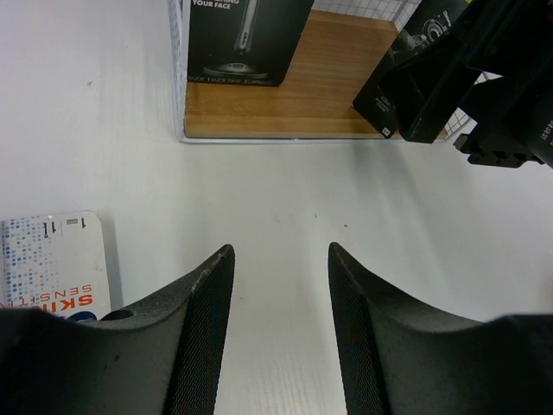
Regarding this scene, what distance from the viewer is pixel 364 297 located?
3.40 inches

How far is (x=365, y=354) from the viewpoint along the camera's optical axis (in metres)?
0.080

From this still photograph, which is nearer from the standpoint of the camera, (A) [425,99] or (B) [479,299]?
(A) [425,99]

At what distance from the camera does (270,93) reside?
0.331m

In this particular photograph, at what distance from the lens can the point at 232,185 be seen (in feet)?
0.958

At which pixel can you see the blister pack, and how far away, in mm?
(52, 259), 208 mm

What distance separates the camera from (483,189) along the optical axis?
381 mm

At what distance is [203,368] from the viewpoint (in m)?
0.092

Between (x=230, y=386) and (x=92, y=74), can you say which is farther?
(x=92, y=74)

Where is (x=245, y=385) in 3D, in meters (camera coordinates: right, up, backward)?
(-0.024, -0.120, -0.228)

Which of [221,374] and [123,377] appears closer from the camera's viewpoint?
[123,377]

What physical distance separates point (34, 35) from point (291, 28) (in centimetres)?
23.1

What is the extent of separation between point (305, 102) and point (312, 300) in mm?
194

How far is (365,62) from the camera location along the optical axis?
397mm

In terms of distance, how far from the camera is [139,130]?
289 millimetres

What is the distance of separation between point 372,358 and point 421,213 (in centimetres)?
29.3

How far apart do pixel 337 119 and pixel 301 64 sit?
7.7 cm

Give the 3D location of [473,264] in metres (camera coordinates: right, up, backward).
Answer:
(0.188, -0.055, -0.330)
